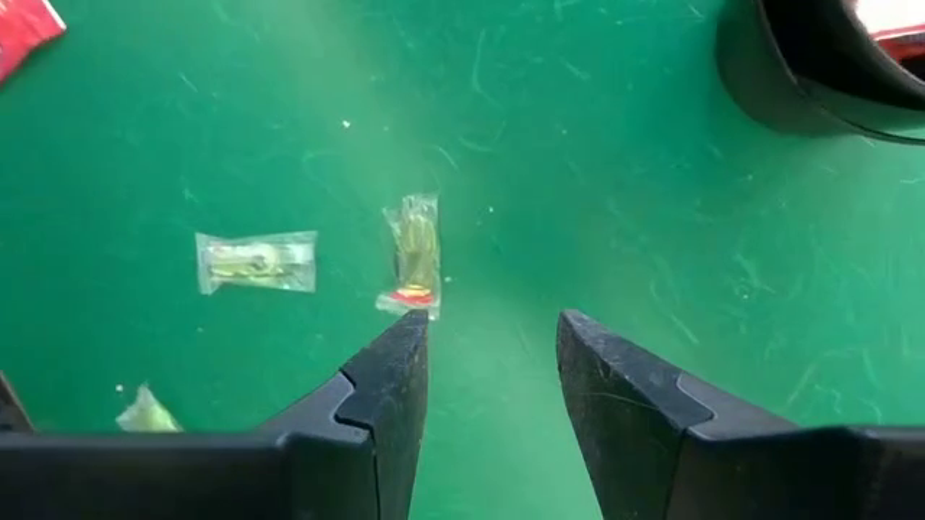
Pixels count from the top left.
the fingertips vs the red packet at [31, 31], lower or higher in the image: lower
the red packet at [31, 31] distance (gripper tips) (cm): 38
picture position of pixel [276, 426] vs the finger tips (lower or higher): lower
